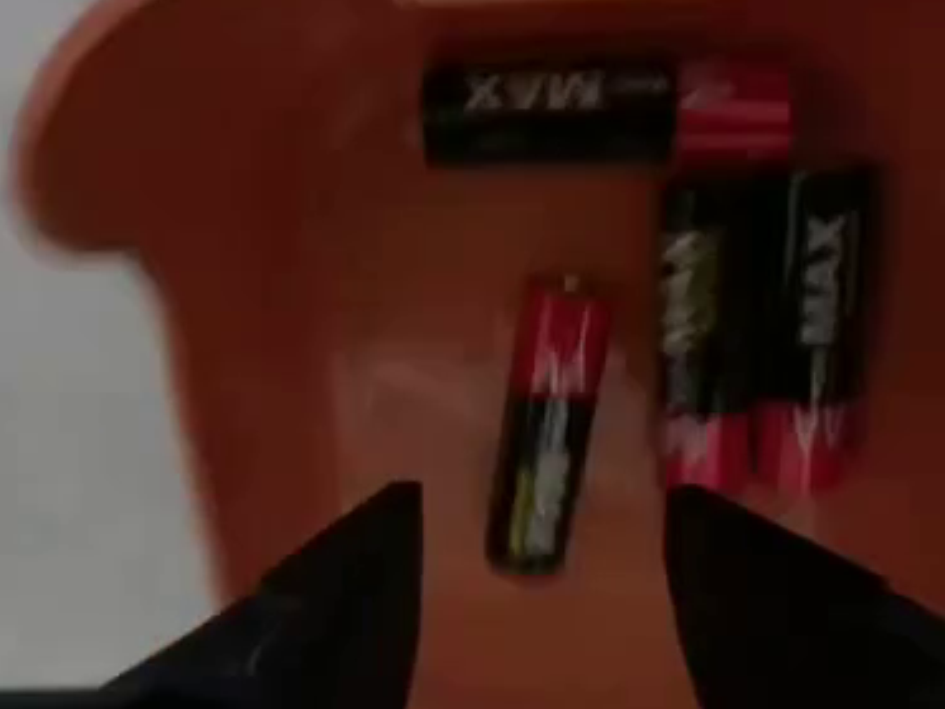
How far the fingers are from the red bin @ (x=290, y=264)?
2.1 in

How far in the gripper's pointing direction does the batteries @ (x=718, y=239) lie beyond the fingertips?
0.6 in

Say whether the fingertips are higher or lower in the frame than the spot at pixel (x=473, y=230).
lower

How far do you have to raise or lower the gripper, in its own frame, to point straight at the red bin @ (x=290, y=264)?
up by 1.1 in

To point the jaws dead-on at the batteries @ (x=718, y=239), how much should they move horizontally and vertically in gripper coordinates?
right by 0.9 in / up by 1.3 in

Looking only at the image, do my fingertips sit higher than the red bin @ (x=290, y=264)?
no

